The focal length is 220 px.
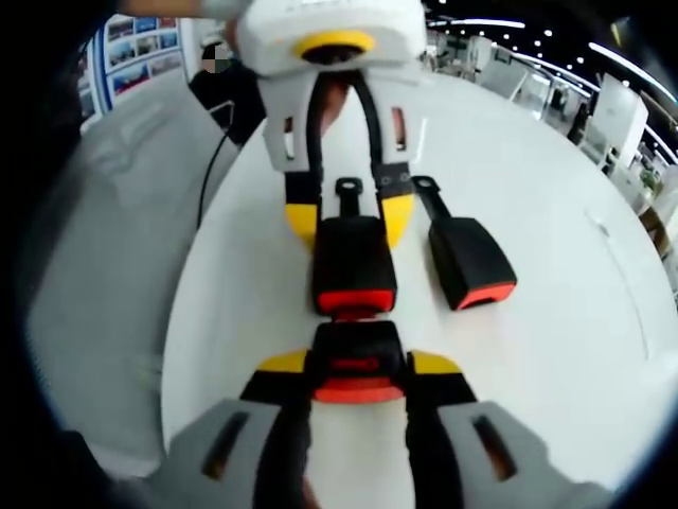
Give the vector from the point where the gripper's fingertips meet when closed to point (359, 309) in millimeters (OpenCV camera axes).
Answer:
(3, -31, 7)

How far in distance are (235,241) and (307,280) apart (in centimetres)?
8.4

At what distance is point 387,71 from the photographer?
3.36 inches

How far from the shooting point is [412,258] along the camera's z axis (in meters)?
0.172

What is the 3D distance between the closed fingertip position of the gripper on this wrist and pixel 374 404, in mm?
31

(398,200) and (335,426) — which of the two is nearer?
(335,426)

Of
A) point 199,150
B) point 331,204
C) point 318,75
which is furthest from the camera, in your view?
point 199,150

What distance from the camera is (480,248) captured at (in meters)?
0.139

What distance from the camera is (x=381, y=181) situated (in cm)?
12.9

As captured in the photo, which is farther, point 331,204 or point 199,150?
point 199,150

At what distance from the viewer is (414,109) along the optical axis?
102 mm

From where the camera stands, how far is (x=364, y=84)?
95 mm

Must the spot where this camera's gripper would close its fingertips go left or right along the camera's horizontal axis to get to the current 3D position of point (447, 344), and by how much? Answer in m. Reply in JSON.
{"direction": "right", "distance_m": 0.062}

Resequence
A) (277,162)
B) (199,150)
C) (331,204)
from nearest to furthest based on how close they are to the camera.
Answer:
(277,162)
(331,204)
(199,150)

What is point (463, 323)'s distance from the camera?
137 mm

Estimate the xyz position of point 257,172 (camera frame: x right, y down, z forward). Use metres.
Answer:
(-0.115, -0.109, 0.256)

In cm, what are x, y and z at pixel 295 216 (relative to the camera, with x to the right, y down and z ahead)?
(-3.5, -2.7, 14.5)

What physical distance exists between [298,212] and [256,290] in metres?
0.066

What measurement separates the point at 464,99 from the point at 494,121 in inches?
9.36

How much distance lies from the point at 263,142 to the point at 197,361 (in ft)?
1.069

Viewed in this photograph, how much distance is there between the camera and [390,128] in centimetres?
10.9

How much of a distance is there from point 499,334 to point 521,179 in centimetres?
26.6

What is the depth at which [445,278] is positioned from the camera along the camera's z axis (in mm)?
145

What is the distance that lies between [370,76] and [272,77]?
0.169ft

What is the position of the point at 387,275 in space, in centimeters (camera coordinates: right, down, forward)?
(2.3, 1.0, 13.0)

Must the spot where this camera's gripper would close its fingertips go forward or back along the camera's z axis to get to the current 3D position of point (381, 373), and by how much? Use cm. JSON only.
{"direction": "back", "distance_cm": 2.5}

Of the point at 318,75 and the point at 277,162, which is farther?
the point at 277,162
